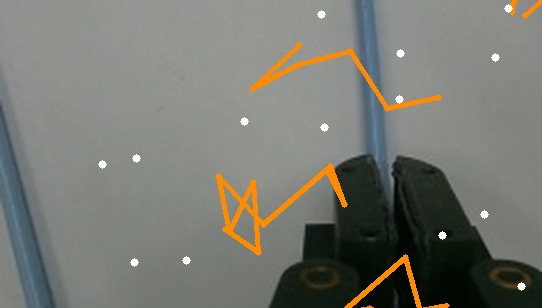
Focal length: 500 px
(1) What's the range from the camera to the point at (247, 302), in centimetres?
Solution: 10.6 centimetres
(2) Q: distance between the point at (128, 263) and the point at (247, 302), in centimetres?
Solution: 2.8 centimetres
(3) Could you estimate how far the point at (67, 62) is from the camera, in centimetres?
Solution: 13.4 centimetres
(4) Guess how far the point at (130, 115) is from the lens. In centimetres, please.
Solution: 12.6 centimetres
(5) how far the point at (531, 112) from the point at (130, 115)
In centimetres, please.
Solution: 9.7 centimetres
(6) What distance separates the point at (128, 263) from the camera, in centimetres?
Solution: 11.3 centimetres
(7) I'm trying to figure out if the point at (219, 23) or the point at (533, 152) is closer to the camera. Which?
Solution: the point at (533, 152)
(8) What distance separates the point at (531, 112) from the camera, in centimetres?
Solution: 11.2 centimetres
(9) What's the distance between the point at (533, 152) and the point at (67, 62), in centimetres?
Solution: 11.7 centimetres
